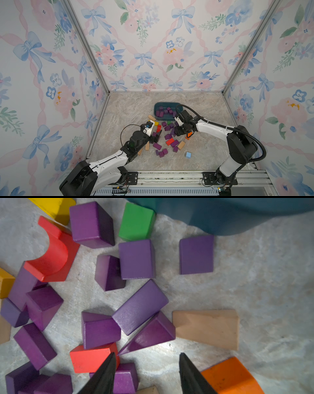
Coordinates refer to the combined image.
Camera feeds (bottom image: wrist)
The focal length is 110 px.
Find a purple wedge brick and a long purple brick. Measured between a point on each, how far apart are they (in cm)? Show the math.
Purple wedge brick: pixel (150, 333), depth ≈ 11.2 cm
Long purple brick: pixel (140, 306), depth ≈ 11.5 cm
Gap in the image plane ≈ 2.7 cm
Depth gap = 11.5 - 11.2 = 0.3 cm
Distance = √(gap in the image plane² + depth gap²) = √(2.7² + 0.3²) = 2.7 cm
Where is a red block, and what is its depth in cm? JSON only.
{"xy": [89, 359], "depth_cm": 13.8}
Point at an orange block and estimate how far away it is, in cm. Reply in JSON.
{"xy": [229, 376], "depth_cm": 10.8}
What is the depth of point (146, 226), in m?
0.11
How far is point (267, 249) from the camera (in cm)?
10.1
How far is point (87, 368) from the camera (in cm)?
14.1
